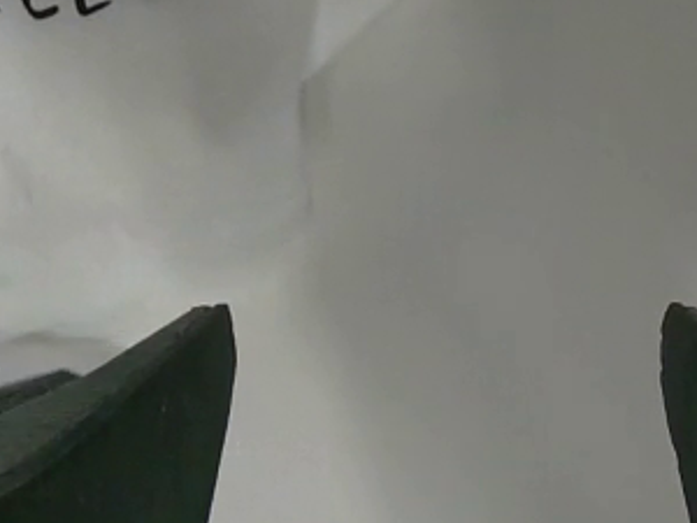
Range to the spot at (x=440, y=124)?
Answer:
Roughly 9.5 inches
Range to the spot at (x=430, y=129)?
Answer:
Roughly 9.5 inches
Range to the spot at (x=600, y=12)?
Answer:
Roughly 8.4 inches
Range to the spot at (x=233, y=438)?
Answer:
Roughly 11.7 inches
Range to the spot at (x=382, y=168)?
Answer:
Roughly 9.9 inches
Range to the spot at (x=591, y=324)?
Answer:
Roughly 9.2 inches
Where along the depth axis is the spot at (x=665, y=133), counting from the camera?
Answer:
Roughly 8.4 inches
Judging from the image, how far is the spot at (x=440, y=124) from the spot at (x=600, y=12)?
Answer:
Roughly 2.0 inches
